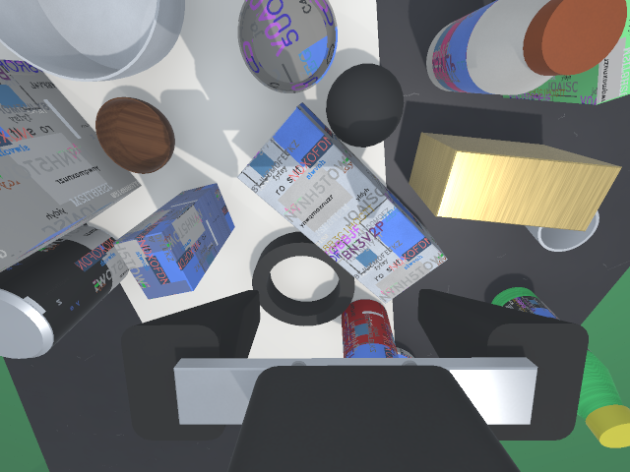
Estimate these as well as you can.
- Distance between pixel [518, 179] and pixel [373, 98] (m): 0.107 m
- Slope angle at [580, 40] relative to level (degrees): 0°
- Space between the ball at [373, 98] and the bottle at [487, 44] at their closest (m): 0.028 m
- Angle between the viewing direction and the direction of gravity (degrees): 27°
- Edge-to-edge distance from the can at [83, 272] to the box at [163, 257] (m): 0.088 m
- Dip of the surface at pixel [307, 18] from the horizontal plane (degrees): 0°
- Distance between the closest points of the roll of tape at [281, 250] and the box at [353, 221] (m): 0.007 m
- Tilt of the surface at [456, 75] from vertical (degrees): 0°
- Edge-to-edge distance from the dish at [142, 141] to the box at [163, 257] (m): 0.027 m
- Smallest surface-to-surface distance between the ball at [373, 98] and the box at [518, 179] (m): 0.029 m
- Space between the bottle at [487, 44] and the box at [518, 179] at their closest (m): 0.033 m
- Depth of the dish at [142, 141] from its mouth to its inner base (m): 0.018 m
